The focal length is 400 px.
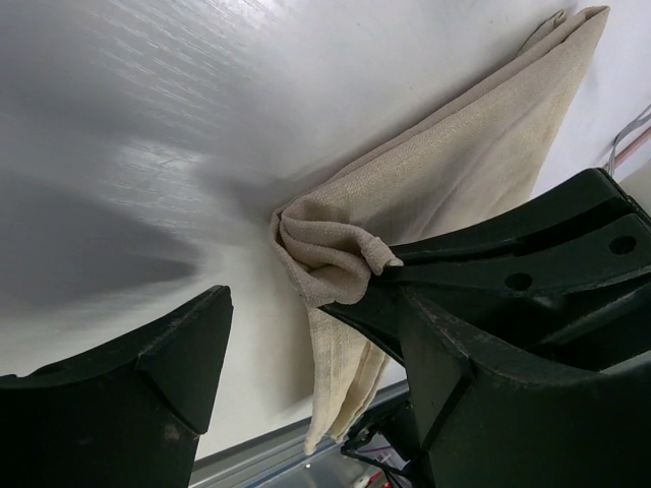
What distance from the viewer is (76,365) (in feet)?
0.254

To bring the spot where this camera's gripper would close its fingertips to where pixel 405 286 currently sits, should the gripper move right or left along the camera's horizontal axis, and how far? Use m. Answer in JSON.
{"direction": "right", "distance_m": 0.034}

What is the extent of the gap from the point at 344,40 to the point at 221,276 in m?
0.100

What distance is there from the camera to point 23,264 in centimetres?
10.9

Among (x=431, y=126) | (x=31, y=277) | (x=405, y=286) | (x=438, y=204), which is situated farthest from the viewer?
(x=438, y=204)

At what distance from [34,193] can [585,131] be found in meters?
0.397

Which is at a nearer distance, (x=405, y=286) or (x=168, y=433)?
(x=168, y=433)

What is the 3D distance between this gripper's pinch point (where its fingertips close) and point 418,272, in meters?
0.041

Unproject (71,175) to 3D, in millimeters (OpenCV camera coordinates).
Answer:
(-66, -19, 102)

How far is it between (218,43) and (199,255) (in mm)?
75

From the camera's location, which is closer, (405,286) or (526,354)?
(526,354)

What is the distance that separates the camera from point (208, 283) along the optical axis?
6.38 inches

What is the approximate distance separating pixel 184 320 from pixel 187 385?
1.7 centimetres

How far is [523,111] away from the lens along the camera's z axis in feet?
0.669

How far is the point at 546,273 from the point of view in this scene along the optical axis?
134 millimetres

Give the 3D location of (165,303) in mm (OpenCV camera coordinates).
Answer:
(-63, 21, 154)

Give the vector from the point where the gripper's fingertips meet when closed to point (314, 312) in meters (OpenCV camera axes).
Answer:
(0.000, 0.011, 0.021)

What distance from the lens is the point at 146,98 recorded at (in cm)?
10.1

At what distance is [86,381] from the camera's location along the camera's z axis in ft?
0.209

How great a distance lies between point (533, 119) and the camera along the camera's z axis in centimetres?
21.6

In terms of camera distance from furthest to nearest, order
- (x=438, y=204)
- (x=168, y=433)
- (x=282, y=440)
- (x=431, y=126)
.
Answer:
(x=282, y=440)
(x=438, y=204)
(x=431, y=126)
(x=168, y=433)

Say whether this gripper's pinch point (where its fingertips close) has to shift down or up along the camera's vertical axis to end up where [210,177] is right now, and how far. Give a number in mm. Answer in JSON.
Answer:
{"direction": "up", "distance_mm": 40}

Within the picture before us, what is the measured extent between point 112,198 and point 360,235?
81 mm

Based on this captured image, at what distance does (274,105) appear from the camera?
127mm

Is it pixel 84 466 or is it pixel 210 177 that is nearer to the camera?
pixel 84 466

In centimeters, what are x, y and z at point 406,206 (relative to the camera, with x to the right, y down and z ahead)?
(3.9, -2.1, 20.0)

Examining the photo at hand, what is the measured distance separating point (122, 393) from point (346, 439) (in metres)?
0.550
